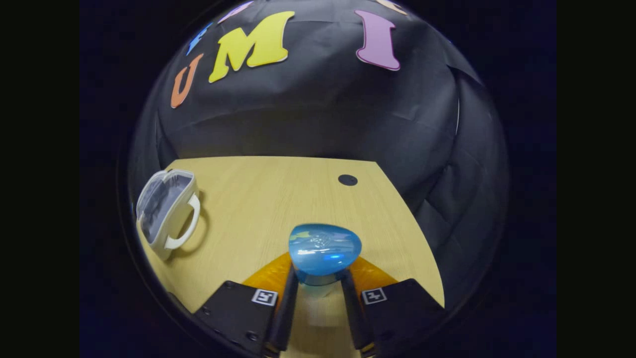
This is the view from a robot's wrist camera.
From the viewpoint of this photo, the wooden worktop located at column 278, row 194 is 38.6cm away.
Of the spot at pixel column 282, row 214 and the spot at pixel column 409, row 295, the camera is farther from the spot at pixel column 282, row 214.
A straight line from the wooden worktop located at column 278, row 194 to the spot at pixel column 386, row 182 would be 32.4cm long.
